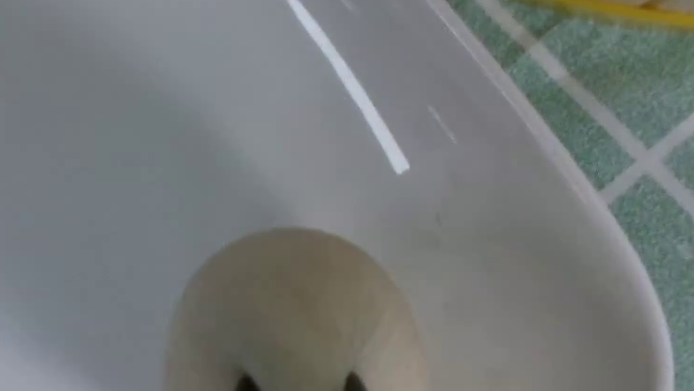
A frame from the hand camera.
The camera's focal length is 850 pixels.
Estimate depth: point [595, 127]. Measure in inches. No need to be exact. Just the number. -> 7
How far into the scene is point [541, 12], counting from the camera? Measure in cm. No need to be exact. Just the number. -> 17
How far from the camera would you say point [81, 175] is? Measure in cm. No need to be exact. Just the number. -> 17
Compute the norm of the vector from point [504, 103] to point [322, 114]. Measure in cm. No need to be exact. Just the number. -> 3
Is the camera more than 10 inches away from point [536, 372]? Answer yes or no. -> no
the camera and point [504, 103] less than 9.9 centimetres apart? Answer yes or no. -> no
